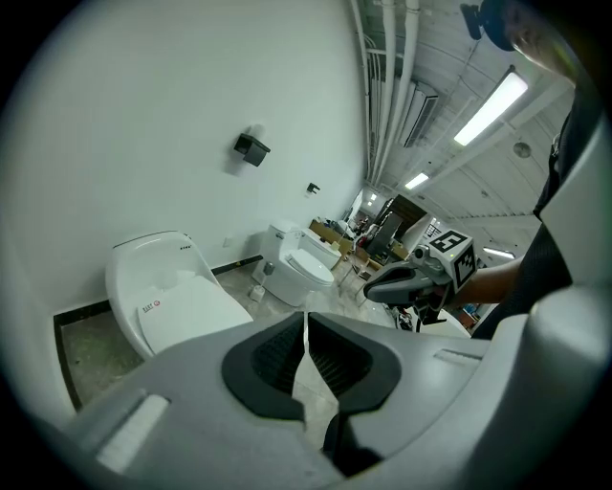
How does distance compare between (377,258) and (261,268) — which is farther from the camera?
(377,258)

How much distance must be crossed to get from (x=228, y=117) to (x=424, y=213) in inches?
252.23

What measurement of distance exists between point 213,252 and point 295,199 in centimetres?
107.4

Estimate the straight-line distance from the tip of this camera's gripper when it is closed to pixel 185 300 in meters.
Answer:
0.571

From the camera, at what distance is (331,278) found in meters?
1.305

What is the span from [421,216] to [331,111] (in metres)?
5.508

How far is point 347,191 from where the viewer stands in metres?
3.636

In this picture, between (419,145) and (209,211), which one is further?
(419,145)

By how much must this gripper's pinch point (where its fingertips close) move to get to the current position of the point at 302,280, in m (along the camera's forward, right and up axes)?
(1.096, -0.021, -0.271)

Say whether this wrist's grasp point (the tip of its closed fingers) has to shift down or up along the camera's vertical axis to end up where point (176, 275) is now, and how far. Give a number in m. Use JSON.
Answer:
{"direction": "down", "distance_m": 0.081}

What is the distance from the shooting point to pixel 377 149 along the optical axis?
2.562m

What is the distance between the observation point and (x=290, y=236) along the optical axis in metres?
1.328

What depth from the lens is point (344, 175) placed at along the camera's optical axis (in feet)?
8.752

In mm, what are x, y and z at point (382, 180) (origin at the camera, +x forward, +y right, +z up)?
(4391, 2713, 2156)

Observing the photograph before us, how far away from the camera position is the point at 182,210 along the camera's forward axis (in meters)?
0.633

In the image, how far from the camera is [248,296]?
1.182 m

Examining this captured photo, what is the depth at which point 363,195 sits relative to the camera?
5.386 meters

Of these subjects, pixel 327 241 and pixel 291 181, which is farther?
pixel 327 241

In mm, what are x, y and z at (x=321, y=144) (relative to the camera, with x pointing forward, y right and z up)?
(1409, 194, 1081)

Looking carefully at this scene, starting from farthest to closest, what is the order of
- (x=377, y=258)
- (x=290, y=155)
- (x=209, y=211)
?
1. (x=377, y=258)
2. (x=290, y=155)
3. (x=209, y=211)

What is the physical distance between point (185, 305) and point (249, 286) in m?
0.903

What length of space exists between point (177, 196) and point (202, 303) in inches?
21.28

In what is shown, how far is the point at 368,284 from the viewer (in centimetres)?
22.3

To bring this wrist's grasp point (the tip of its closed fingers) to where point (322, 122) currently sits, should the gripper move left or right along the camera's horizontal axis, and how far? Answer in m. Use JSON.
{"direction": "right", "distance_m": 0.174}

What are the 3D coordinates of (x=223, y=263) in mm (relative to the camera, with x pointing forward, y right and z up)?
(1191, -726, -187)

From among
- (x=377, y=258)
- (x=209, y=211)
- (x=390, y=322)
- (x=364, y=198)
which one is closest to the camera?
(x=209, y=211)

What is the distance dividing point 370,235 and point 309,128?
16.557ft
